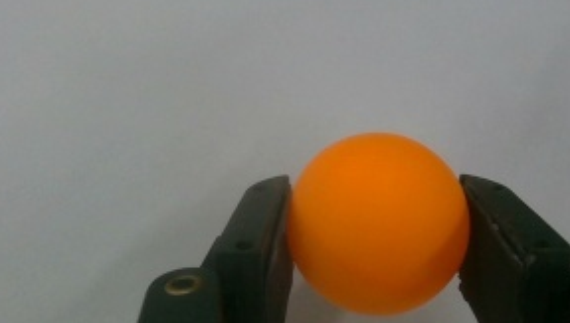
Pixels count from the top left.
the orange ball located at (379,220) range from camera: 7 centimeters
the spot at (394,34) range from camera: 20 centimeters
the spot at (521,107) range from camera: 18 centimeters
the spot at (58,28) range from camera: 18 centimeters
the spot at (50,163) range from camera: 15 centimeters
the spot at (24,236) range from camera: 13 centimeters
